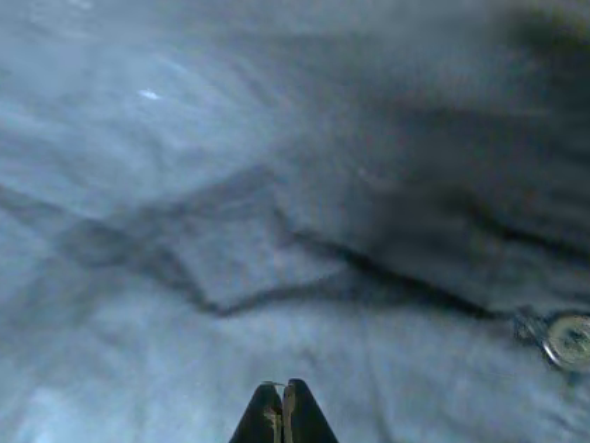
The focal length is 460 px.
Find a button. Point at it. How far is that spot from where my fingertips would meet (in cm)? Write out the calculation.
Where the fingertips would meet: at (277, 418), depth ≈ 9.5 cm
Button: at (578, 332), depth ≈ 12.5 cm
Ahead = object depth - fingertip depth = 12.5 - 9.5 = 3.0 cm
Right of the fingertips ≈ 8.3 cm
Down from the fingertips ≈ -1.2 cm
Straight-line distance = √(ahead² + right² + down²) = √(3.0² + 8.3² + (-1.2)²) = 8.9 cm
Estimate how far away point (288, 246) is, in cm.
14.5
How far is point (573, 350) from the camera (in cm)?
12.5
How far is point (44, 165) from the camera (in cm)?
16.7
